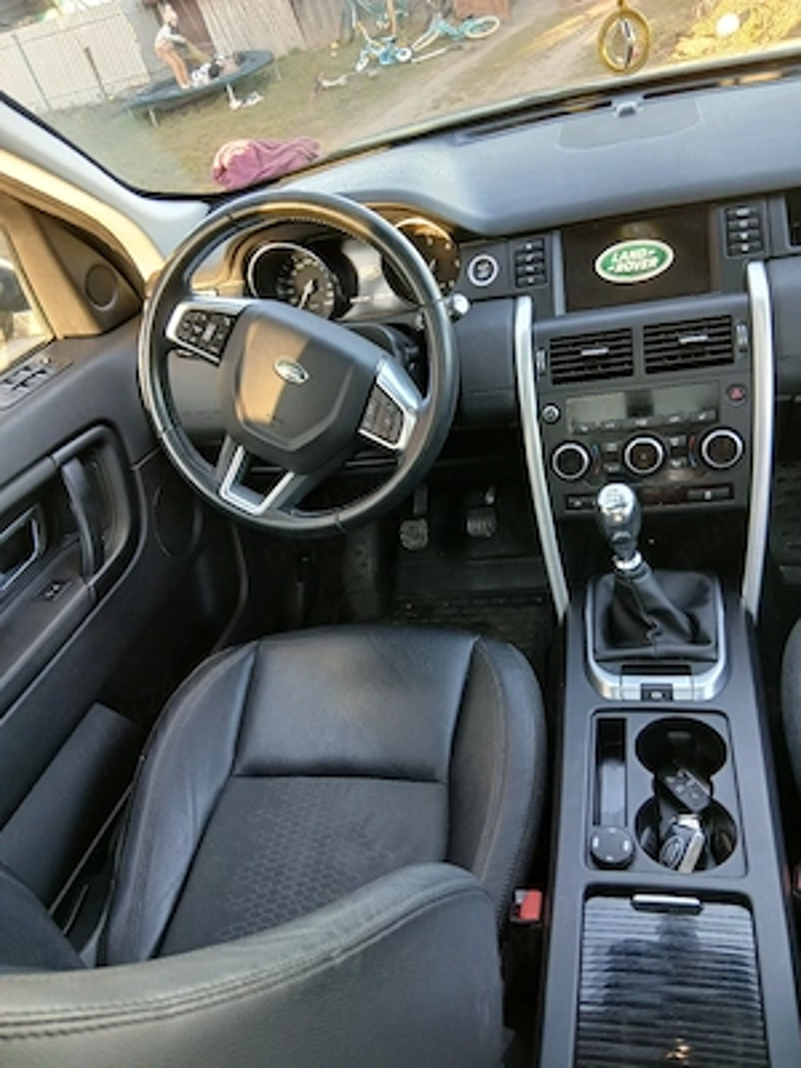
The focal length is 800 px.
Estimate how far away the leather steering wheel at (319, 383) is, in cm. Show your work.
Edge pixels: (298, 189), (298, 536)
Physical span ~ 39.9 cm
Span in pixels = 536 - 189 = 347 px
Depth = focal length * physical span / span in pixels = 800 * 39.9 / 347 = 92.0 cm
